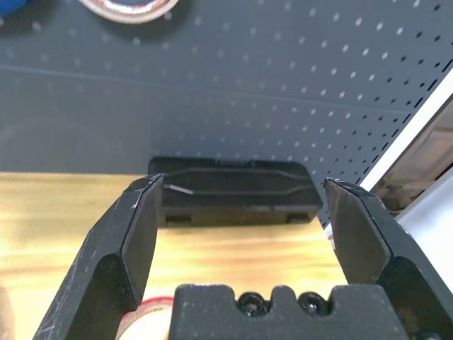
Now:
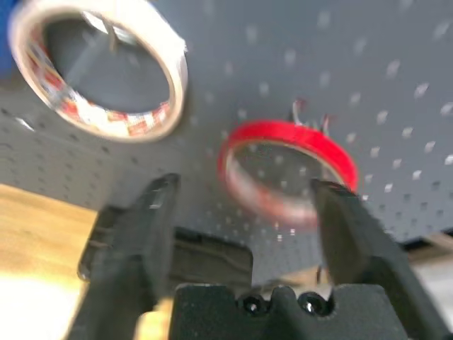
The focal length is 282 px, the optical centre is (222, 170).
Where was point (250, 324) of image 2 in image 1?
on the gripper
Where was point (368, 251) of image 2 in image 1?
on the gripper
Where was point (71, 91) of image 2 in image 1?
out of view
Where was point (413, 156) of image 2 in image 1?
out of view
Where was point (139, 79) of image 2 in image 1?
out of view
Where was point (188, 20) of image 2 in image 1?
out of view
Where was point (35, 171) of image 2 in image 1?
[74, 127]
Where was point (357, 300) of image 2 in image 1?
on the gripper
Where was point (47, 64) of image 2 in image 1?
out of view
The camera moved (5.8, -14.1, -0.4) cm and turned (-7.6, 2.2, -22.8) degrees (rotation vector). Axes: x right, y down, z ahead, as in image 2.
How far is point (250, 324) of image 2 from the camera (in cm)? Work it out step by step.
In image 1: it moves with the camera, so can't triangulate
Estimated depth ~ 5.7 cm
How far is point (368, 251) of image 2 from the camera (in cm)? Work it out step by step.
In image 1: it moves with the camera, so can't triangulate
Estimated depth ~ 8.0 cm
